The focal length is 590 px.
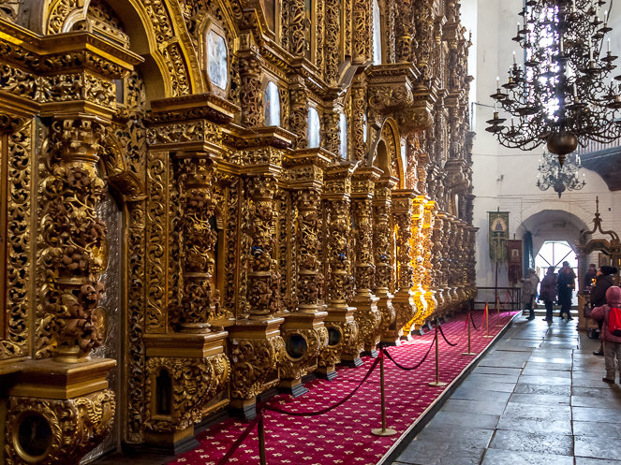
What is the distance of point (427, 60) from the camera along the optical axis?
599 inches

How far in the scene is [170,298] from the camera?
5.74 meters

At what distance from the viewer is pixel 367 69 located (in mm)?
11527

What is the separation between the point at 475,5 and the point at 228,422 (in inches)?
1028

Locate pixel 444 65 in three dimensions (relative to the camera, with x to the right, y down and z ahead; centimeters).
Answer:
(465, -580, 2050)

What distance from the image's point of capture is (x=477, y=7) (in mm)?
27777

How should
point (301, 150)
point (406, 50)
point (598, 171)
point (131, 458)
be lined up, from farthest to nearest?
point (598, 171)
point (406, 50)
point (301, 150)
point (131, 458)

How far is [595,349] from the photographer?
13203mm

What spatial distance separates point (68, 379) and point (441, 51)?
1788 cm

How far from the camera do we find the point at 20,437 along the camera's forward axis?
4.03 metres

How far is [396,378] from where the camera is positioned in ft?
30.6

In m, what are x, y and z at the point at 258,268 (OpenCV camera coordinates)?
(-0.62, 0.45, 7.13)

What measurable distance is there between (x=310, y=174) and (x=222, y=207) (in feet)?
5.60

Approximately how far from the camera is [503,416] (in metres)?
7.21

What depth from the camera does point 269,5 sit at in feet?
26.9

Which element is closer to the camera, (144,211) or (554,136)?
(144,211)

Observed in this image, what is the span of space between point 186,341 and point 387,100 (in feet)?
25.7

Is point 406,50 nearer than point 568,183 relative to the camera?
Yes

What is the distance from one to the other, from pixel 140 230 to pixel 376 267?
698 centimetres

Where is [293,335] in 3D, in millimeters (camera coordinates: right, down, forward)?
(-234, 1449, 8232)

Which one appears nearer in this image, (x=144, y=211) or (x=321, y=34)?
(x=144, y=211)

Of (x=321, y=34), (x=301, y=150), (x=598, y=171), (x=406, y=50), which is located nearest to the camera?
(x=301, y=150)

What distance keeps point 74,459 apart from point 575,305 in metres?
32.4
